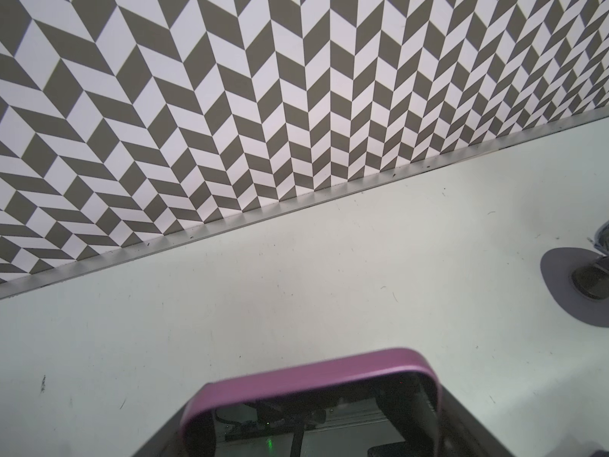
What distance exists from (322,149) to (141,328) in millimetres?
268

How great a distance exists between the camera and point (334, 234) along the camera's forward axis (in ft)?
0.998

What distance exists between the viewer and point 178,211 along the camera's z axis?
316 millimetres

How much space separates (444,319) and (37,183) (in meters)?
0.395

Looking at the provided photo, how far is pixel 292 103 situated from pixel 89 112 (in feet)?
0.556

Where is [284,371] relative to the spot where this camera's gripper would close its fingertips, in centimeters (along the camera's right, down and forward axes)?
(-1.0, -2.1, -2.0)

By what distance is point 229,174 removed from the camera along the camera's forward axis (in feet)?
0.994

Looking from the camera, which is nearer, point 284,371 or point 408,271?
point 284,371

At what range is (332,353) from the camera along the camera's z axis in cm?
22.7

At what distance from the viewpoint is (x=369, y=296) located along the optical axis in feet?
0.838

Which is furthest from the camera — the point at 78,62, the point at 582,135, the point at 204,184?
the point at 582,135

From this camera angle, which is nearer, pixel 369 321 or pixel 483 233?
pixel 369 321

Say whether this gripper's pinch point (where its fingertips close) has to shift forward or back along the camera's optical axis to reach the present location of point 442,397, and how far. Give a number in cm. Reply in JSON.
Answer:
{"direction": "back", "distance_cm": 2.4}

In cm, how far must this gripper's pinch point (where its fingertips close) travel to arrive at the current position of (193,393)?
18.1

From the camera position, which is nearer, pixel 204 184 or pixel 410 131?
pixel 204 184

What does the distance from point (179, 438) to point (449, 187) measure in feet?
1.199

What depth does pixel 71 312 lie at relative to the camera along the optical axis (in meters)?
0.276

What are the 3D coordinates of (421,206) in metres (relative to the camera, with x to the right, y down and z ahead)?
(0.149, -0.025, 0.318)

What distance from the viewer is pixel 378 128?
0.321 m

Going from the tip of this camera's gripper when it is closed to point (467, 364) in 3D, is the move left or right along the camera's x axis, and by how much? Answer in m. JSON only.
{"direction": "right", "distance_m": 0.140}

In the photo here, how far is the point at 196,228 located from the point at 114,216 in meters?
0.084

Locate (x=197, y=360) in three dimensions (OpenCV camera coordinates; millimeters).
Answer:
(-98, 116, 234)

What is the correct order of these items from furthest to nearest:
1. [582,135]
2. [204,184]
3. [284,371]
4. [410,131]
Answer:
[582,135]
[410,131]
[204,184]
[284,371]

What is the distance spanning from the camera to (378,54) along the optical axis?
10.17 inches

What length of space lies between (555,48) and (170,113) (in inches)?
17.29

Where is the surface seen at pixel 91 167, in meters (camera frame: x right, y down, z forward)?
(-0.195, -0.051, 0.253)

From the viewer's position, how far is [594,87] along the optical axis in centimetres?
37.6
